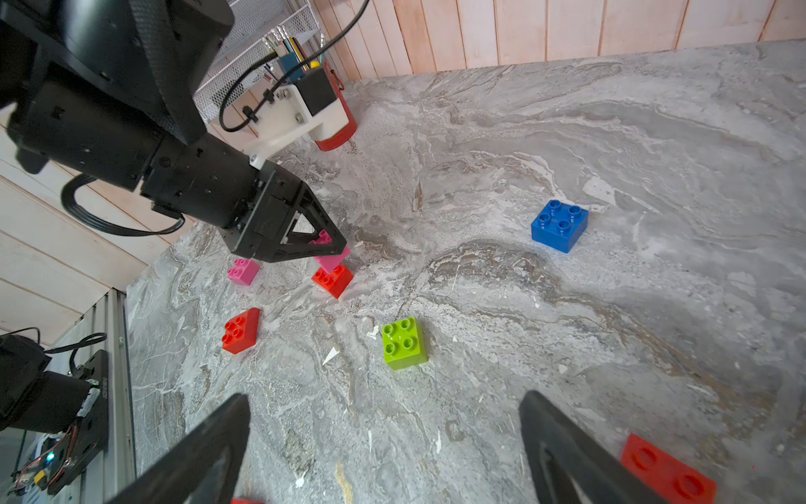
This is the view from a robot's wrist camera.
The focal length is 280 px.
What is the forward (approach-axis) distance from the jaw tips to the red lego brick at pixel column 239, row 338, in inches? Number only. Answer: 7.4
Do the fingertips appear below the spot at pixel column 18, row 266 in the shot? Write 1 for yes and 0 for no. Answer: 1
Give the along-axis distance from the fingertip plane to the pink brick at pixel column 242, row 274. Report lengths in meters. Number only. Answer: 0.289
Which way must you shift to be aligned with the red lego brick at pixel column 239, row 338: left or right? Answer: left
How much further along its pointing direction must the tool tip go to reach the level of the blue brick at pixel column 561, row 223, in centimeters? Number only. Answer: 16.0
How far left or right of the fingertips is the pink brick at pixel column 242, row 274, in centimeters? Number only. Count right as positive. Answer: -21.5
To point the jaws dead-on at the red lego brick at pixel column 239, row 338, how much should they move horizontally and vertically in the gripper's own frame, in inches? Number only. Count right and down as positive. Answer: (-6.9, 5.8)
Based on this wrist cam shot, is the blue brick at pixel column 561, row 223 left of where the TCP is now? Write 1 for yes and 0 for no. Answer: 0
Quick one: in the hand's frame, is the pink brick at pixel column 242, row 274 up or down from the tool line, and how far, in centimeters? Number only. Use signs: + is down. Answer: 12.8
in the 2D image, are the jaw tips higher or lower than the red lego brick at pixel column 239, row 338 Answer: lower
